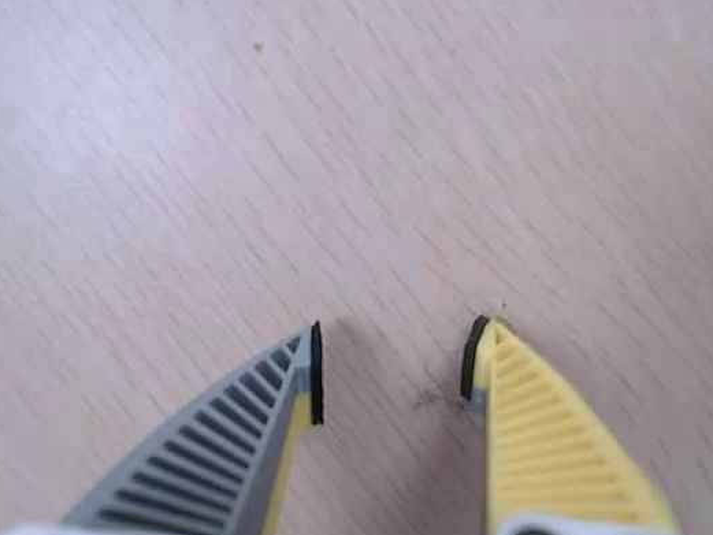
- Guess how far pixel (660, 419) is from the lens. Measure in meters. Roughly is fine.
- Looks like 0.13 m.
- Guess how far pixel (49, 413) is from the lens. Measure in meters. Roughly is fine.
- Looks like 0.13 m.
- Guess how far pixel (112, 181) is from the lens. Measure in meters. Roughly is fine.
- Looks like 0.12 m.
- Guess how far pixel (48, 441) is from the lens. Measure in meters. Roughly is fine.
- Looks like 0.13 m.
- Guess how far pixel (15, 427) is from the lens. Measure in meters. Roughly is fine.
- Looks like 0.13 m.
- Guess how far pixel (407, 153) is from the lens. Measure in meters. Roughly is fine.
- Looks like 0.12 m.
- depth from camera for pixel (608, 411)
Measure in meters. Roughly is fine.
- I'd estimate 0.13 m.
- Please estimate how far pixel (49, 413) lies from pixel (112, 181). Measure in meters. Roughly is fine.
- About 0.05 m, straight-line.
